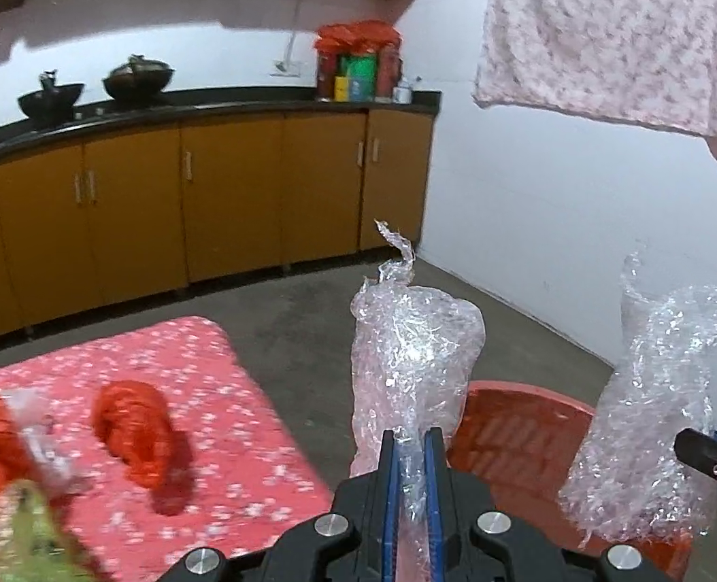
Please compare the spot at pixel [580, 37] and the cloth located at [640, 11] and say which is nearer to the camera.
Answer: The cloth located at [640, 11].
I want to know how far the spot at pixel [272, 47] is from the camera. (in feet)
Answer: Maybe 6.1 ft.
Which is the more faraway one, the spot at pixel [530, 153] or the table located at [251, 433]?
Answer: The spot at pixel [530, 153], it's more distant.
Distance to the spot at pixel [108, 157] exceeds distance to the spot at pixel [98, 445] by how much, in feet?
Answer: 3.2 ft, approximately.
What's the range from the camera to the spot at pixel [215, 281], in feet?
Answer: 5.8 ft from the camera.
